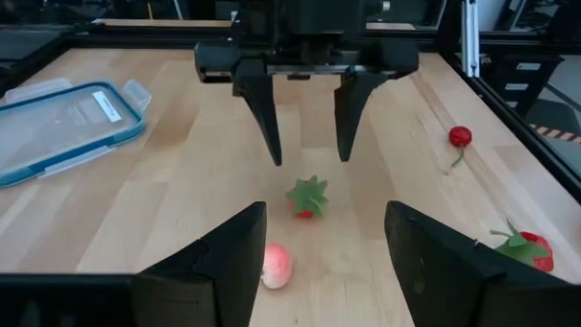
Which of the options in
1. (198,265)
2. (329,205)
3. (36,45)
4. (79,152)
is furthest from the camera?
(36,45)

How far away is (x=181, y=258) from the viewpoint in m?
0.067

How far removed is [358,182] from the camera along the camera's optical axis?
0.328 meters

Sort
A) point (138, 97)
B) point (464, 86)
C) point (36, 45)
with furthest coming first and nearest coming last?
point (36, 45), point (464, 86), point (138, 97)

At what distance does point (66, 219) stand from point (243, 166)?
17.1cm

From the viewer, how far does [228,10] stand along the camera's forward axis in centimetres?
86.7

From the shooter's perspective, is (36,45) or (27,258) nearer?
(27,258)

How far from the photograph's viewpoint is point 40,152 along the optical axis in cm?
34.7

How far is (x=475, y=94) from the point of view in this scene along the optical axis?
1.575 feet

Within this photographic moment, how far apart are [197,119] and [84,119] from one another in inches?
5.53

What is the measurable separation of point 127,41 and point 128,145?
335 millimetres

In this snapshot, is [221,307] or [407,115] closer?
[221,307]

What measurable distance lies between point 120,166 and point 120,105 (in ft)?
0.409

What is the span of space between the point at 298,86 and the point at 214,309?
0.454 m

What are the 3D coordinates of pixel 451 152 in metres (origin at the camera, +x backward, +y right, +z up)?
(-0.367, 0.193, 0.013)

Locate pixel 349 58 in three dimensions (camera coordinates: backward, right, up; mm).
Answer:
(-269, 51, 91)

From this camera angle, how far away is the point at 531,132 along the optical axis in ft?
1.302

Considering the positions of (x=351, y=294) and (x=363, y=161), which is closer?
(x=351, y=294)

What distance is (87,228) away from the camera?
0.278m

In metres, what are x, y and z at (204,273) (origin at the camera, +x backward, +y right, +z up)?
(-0.061, -0.017, -0.022)

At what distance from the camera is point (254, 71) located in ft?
0.781

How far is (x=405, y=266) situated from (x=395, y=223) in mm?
12

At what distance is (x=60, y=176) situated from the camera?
12.89 inches
